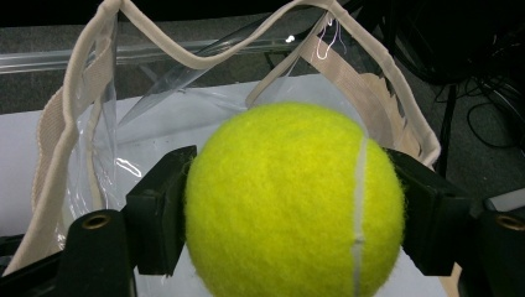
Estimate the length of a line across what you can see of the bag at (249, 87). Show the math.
Actual span ≈ 25.4 cm
Endpoints: (38, 141), (387, 52)
Span in pixels = √((387 − 38)² + (141 − 52)²) = 360 px
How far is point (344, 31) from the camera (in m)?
0.261
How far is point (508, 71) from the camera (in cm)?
145.4
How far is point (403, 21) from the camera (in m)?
1.400
